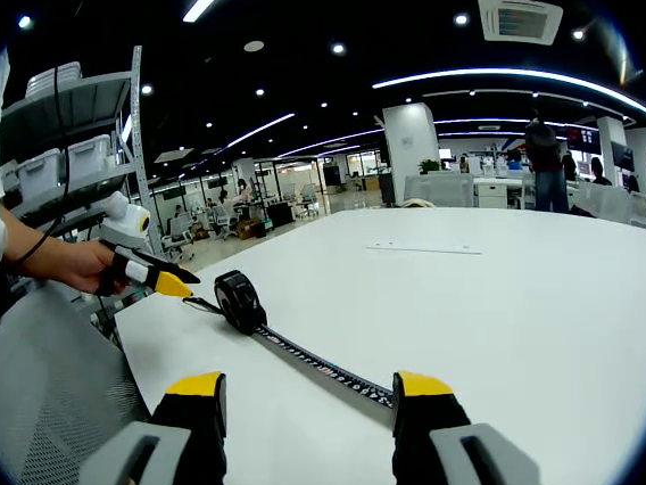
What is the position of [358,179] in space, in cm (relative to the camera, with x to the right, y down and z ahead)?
(83.1, -146.4, 541.1)

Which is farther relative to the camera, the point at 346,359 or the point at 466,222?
the point at 466,222

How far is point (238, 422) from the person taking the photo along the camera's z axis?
17.0 cm

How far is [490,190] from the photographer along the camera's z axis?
2.523 metres

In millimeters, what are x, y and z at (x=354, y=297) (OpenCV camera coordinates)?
(51, 89, 383)

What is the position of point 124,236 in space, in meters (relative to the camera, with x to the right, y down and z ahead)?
(-0.276, -0.016, 0.254)

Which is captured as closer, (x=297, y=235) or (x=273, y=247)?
(x=273, y=247)

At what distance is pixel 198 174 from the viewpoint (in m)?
5.229

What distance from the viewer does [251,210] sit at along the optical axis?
508.0cm

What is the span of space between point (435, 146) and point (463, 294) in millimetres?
5435

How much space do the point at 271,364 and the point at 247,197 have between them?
218.57 inches

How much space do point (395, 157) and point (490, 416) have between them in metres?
5.579

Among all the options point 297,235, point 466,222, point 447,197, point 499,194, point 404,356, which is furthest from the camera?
point 499,194

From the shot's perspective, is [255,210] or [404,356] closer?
[404,356]

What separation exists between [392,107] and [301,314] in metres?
5.771

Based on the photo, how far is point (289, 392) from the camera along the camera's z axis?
20.8 cm

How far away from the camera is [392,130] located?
4959mm

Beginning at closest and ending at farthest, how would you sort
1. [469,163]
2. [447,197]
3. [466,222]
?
[466,222]
[447,197]
[469,163]

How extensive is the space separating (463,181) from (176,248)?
15.357 feet

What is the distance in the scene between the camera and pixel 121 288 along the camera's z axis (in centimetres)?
27.2

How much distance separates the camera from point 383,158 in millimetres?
5454

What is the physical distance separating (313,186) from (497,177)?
406.2cm

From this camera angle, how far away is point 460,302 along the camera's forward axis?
306 mm
